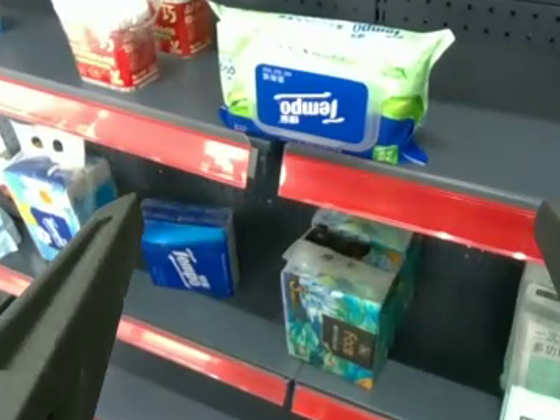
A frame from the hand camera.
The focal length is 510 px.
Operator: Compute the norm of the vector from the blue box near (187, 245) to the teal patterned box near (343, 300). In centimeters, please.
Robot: 26 cm
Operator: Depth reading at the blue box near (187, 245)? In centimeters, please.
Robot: 73 cm
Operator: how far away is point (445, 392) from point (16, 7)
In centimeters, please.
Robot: 77 cm
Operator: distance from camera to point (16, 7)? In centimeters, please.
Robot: 71 cm
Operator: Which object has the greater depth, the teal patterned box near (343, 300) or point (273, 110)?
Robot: The teal patterned box near (343, 300)
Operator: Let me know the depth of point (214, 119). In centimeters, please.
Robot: 47 cm
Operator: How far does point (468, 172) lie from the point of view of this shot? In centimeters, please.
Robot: 42 cm
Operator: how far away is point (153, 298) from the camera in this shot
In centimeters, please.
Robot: 79 cm
